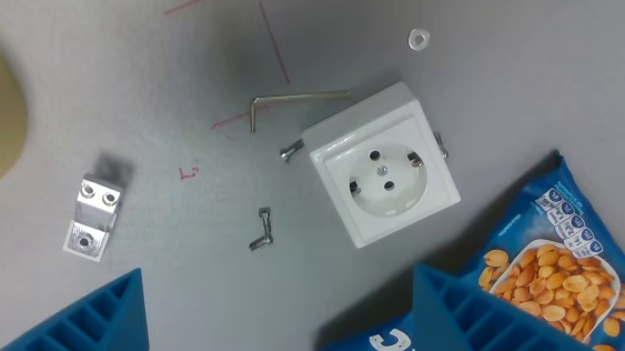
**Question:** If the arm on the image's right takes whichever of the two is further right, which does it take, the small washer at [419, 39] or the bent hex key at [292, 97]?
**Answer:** the small washer

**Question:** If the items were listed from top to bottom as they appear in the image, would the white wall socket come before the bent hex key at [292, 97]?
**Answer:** no

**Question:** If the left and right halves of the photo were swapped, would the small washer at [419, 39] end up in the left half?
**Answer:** yes

